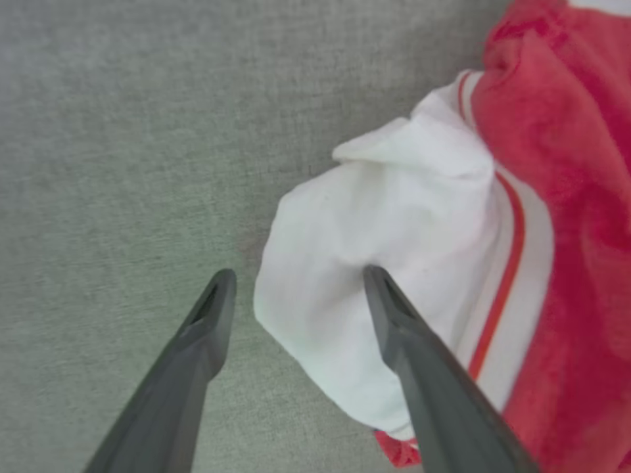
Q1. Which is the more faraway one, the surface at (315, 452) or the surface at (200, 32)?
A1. The surface at (315, 452)

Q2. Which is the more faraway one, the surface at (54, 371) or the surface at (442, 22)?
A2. The surface at (54, 371)

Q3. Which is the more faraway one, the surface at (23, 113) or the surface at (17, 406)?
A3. The surface at (17, 406)

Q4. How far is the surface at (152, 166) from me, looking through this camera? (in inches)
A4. Approximately 4.0 in

